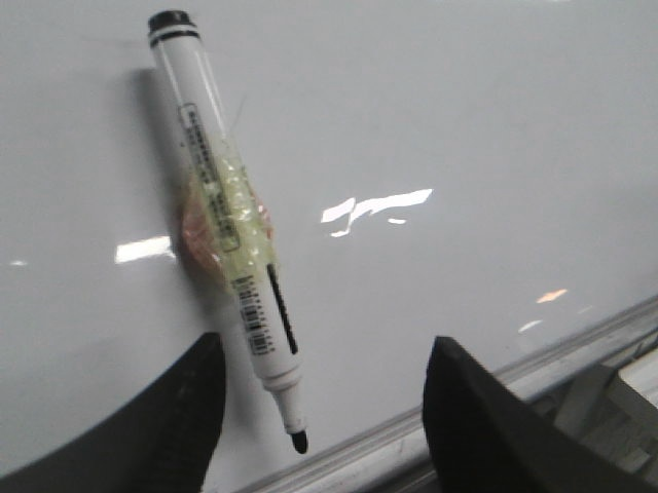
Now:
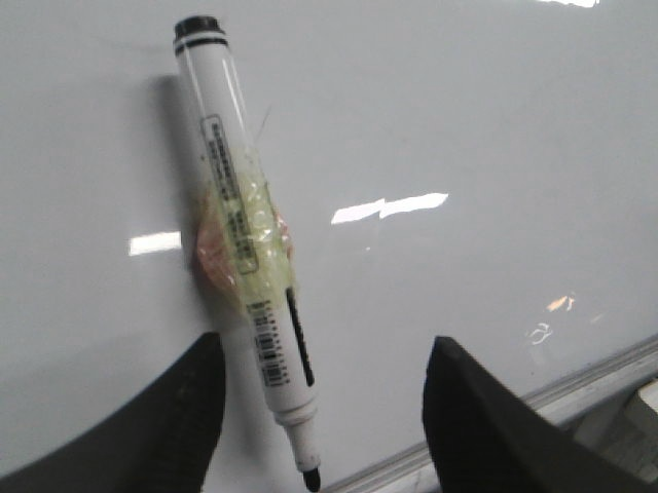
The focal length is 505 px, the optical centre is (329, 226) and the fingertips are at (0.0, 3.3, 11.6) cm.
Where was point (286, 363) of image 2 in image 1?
[271, 333]
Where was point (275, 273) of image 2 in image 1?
[255, 250]
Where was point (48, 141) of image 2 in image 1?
[36, 133]
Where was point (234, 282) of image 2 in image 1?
[219, 261]
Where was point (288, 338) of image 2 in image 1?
[271, 309]
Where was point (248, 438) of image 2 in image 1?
[239, 406]
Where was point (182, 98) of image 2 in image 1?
[159, 89]
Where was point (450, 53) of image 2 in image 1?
[420, 48]
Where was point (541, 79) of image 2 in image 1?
[507, 71]
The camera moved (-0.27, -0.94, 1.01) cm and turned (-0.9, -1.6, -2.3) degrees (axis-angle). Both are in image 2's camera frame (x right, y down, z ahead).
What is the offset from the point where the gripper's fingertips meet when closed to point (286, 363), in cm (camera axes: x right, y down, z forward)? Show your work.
In image 1: (271, 333)
Lens distortion: small
Corrected for the turn = (271, 333) rotated by (0.9, 1.6, 2.3) degrees = (281, 322)
Parallax in y = 322 - 363 = -41 px
Pixels from centre = 322 - 226 = 96 px
Depth = (focal length * move down - pixels from centre * move ahead) / parallax = (505 * (-0.94) - 96 * 1.01) / (-41) = (-474.7 - 96.96) / (-41) = -571.66 / (-41) = 13.9 cm
Right of the camera = (x - centre x) * depth / focal length = (286 - 329) * 13.9 / 505 = -1.2 cm
Down from the camera = (y - centre y) * depth / focal length = (363 - 226) * 13.9 / 505 = 3.8 cm
Offset = (right, down, depth) - fingertips = (-1.2, 3.8, 13.9) - (0.0, 3.3, 11.6) = (-1.2, 0.5, 2.3) cm
If I closed now, would that point be between the fingertips? no
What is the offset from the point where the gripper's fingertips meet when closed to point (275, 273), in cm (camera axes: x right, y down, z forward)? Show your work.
In image 1: (255, 250)
Lens distortion: small
Corrected for the turn = (255, 250) rotated by (0.9, 1.6, 2.3) degrees = (269, 239)
Parallax in y = 239 - 273 = -34 px
Pixels from centre = 239 - 226 = 13 px
Depth = (focal length * move down - pixels from centre * move ahead) / parallax = (505 * (-0.94) - 13 * 1.01) / (-34) = (-474.7 - 13.13) / (-34) = -487.83 / (-34) = 14.3 cm
Right of the camera = (x - centre x) * depth / focal length = (275 - 329) * 14.3 / 505 = -1.5 cm
Down from the camera = (y - centre y) * depth / focal length = (273 - 226) * 14.3 / 505 = 1.3 cm
Offset = (right, down, depth) - fingertips = (-1.5, 1.3, 14.3) - (0.0, 3.3, 11.6) = (-1.5, -2.0, 2.7) cm
If I closed now, would that point be between the fingertips? no
